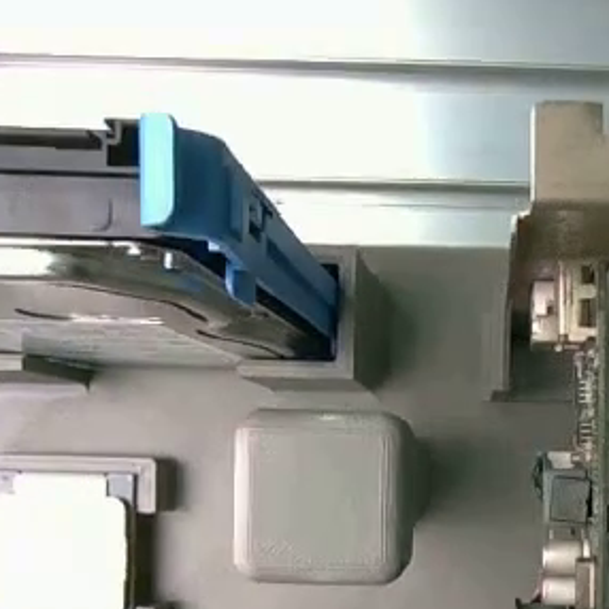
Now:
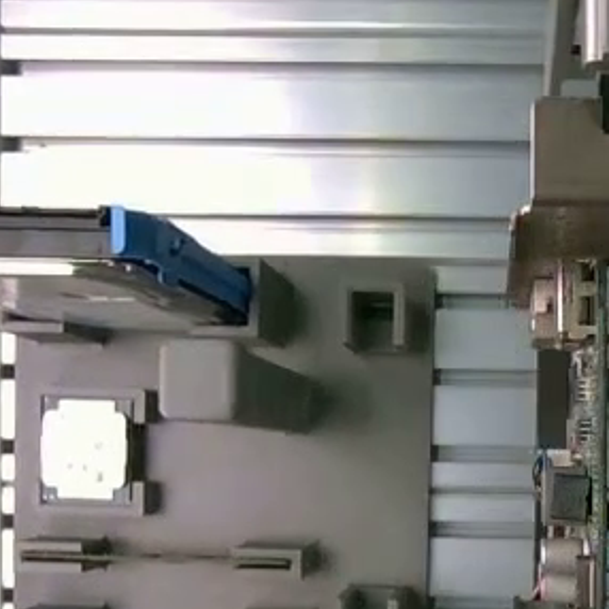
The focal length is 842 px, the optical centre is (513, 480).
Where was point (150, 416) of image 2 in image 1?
[163, 501]
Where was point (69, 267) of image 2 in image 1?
[46, 258]
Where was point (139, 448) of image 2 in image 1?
[146, 551]
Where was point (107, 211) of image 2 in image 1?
[130, 132]
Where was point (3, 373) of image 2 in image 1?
out of view
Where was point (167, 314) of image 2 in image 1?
[205, 342]
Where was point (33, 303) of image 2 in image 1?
out of view
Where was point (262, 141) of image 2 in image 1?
[339, 68]
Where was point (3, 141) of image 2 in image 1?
out of view
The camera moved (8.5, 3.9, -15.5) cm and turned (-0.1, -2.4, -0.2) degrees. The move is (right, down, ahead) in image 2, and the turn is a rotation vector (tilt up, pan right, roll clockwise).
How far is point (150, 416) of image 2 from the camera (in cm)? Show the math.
In image 1: (163, 501)
Lens distortion: small
With the camera's turn undone = (163, 501) rotated by (0.1, 2.4, 0.2) degrees = (204, 498)
Disparity in y = 498 - 416 = 82 px
Pixels from centre = 498 - 480 = 18 px
Depth = (focal length · move down - pixels from centre · move ahead) / disparity = (842 · 3.9 - 18 · (-15.5)) / 82 = (3283.8 - (-279)) / 82 = 3562.8 / 82 = 43.4 cm
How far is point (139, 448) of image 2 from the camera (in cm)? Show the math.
In image 1: (146, 551)
Lens distortion: small
With the camera's turn undone = (146, 551) rotated by (0.1, 2.4, 0.2) degrees = (187, 547)
Disparity in y = 547 - 448 = 99 px
Pixels from centre = 547 - 480 = 67 px
Depth = (focal length · move down - pixels from centre · move ahead) / disparity = (842 · 3.9 - 67 · (-15.5)) / 99 = (3283.8 - (-1038.5)) / 99 = 4322.3 / 99 = 43.7 cm
